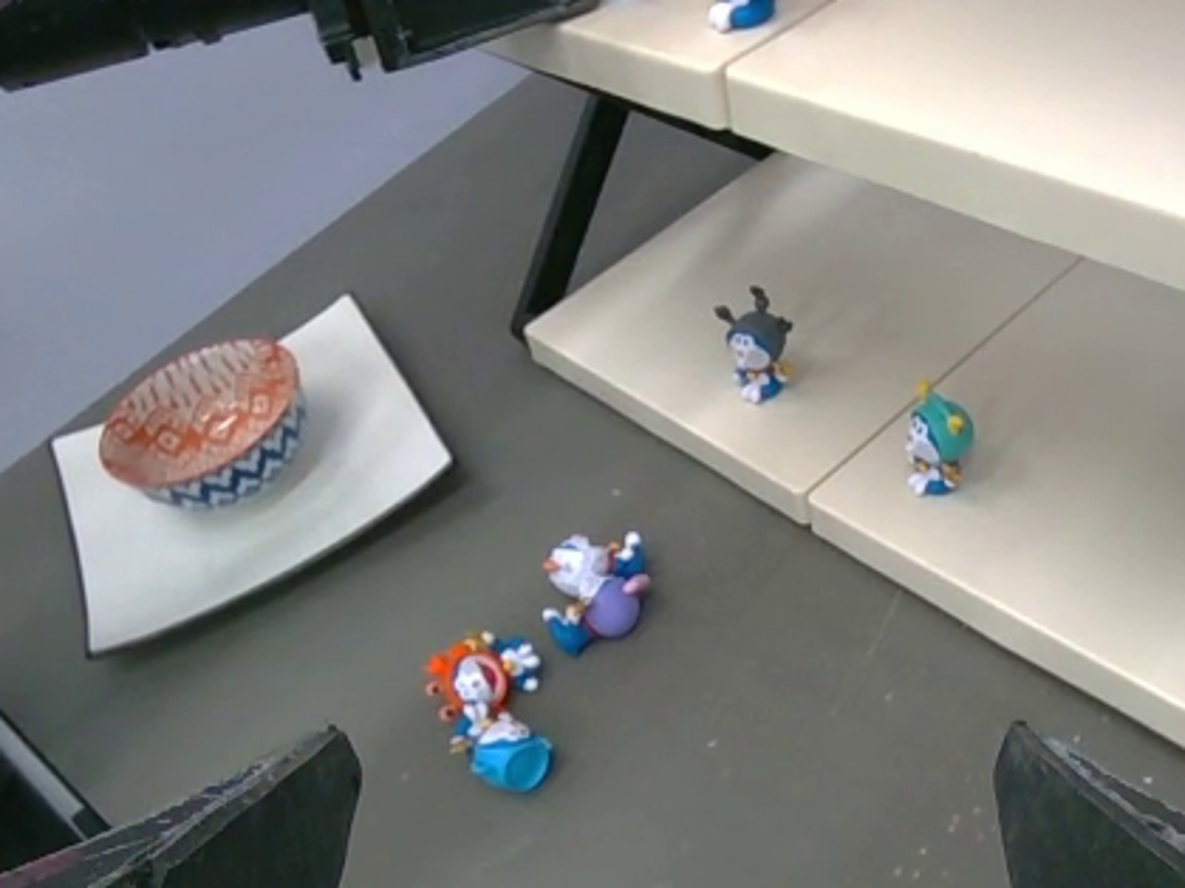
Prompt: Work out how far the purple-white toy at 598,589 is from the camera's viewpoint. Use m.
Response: 0.512 m

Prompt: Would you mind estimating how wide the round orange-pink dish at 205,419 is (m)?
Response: 0.120 m

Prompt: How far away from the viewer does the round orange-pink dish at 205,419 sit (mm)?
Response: 649 mm

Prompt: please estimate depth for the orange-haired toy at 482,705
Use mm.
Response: 496 mm

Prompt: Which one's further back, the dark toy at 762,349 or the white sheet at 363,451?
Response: The white sheet

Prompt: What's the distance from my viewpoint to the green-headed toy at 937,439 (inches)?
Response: 18.7 in

